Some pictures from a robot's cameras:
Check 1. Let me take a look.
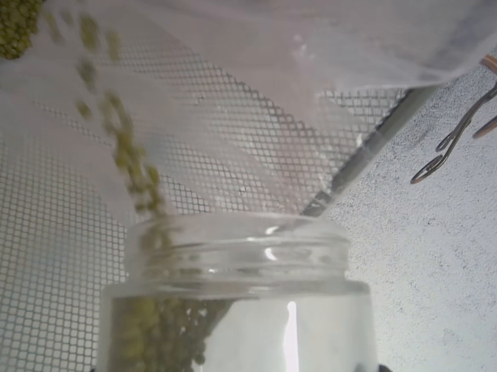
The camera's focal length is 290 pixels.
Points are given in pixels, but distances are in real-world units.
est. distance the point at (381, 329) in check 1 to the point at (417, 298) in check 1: 2.5 inches
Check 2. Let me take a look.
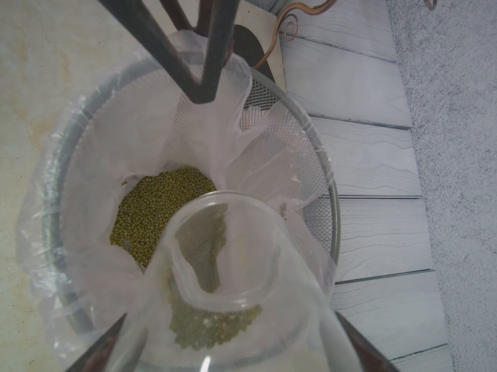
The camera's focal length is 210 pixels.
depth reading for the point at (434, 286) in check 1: 16.0 inches
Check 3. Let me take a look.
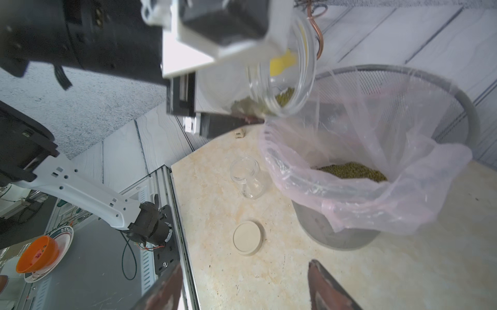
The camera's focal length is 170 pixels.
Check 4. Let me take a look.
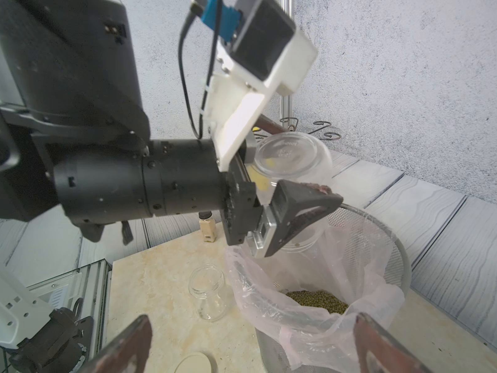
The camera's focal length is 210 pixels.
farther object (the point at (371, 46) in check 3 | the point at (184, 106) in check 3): The point at (371, 46) in check 3
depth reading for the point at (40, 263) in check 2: 3.7 inches
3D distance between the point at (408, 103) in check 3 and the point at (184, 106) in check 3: 12.7 inches
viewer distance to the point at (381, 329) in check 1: 15.9 inches
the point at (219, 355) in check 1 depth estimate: 2.5 inches
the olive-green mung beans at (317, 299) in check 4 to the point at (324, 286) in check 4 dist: 1.2 inches
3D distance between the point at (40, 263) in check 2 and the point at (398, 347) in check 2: 22.6 inches
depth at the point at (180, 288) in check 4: 21.9 inches
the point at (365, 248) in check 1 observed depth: 16.9 inches
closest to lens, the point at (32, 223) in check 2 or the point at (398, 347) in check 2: The point at (32, 223) in check 2
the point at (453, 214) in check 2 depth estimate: 15.1 inches
